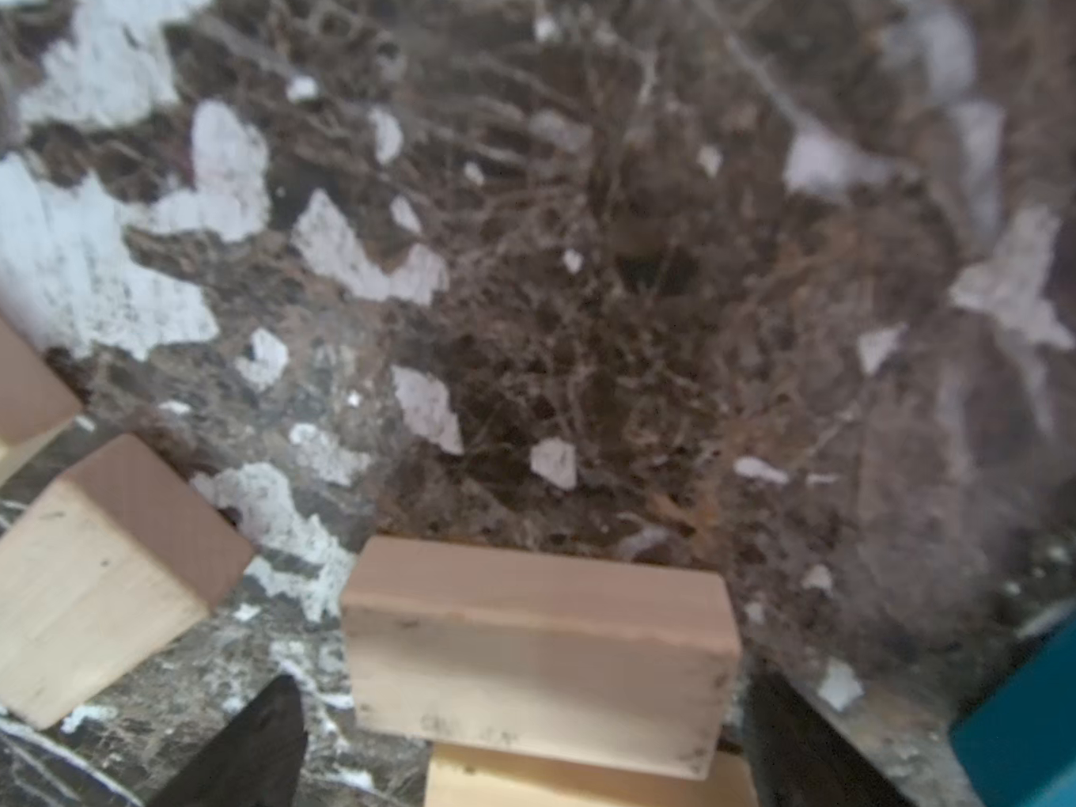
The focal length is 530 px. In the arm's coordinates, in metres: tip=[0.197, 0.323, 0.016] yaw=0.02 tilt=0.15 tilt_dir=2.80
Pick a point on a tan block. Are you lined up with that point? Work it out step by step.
Tan block: pixel (543, 642)
Going straight down, the gripper lands at: (525, 708)
Error right in the picture ≈ 0.003 m
Error up in the picture ≈ 0.023 m
Picture right, in the arm's axes = (cos(yaw), sin(yaw)) = (cos(0.02), sin(0.02)) = (1.000, 0.020)
Picture up, in the arm's axes = (-sin(yaw), cos(yaw)) = (-0.020, 1.000)
Move = error right * picture right + error up * picture up = 0.003 * (1.000, 0.020) + 0.023 * (-0.020, 1.000) = (0.003, 0.023) m
New position = tip + move = (0.197, 0.323) + (0.003, 0.023) = (0.200, 0.346) m
Distance to move = sqrt(0.003^2 + 0.023^2) = 0.023 m
Lined up (within 0.02 m)? 0.023 >= 0.02, so no
